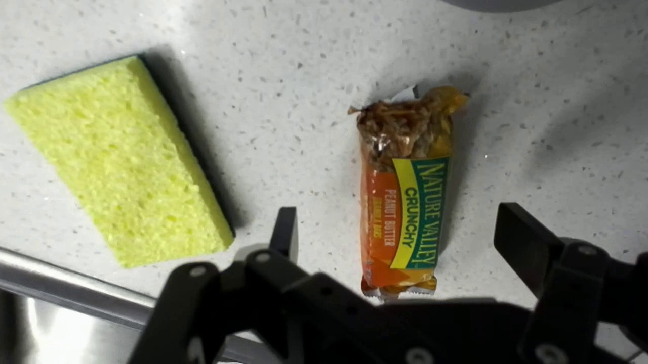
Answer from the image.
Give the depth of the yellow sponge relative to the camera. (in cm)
about 18.3 centimetres

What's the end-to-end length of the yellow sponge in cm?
about 10.7 centimetres

